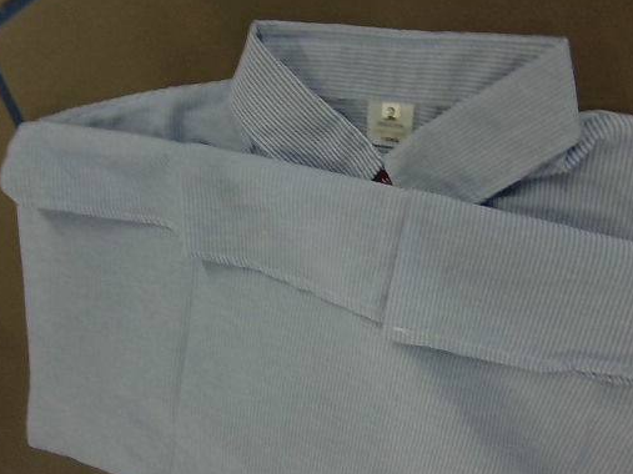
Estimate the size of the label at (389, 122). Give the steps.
Real size: about 2.4 cm
Edges: (387, 147), (391, 103)
Size in the image = sqrt((391 - 387)^2 + (147 - 103)^2) = 44 px
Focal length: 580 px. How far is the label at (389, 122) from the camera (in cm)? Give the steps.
Distance = focal length * real size / size in the image = 580 * 2.4 / 44 = 31.6 cm
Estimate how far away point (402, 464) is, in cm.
34.9
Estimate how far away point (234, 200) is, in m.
0.344
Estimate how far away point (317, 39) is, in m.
0.313
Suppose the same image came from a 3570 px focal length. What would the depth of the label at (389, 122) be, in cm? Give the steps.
Distance = focal length * real size / size in the image = 3570 * 2.4 / 44 = 194.7 cm
